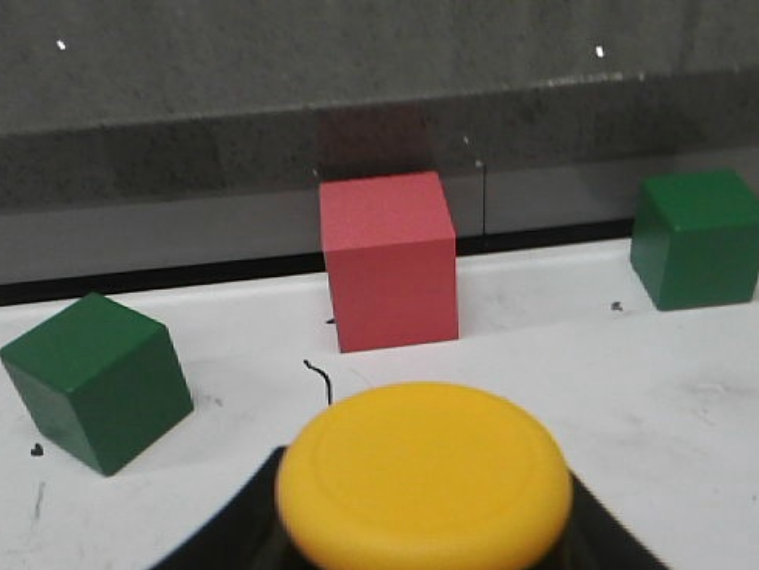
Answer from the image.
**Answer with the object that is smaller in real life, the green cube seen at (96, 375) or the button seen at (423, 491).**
the button

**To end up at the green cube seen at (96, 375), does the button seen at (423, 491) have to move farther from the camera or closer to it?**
farther

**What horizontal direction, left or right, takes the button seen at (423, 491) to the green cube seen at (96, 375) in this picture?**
left

